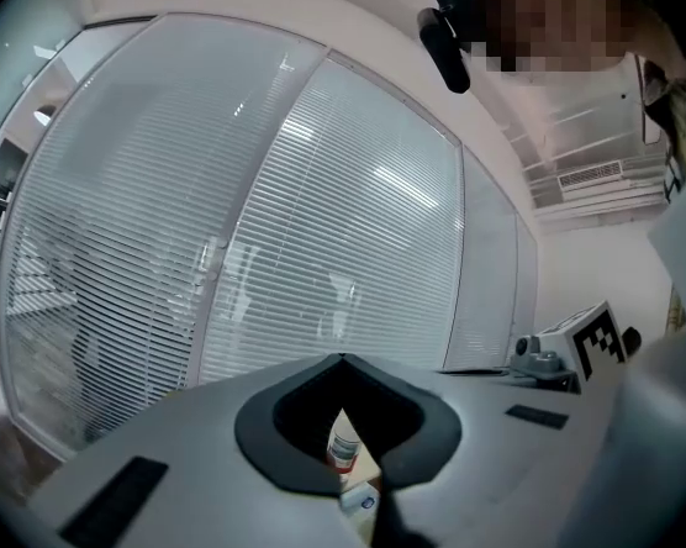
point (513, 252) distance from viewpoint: 134 cm
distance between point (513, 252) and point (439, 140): 122 cm
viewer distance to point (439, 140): 94 cm
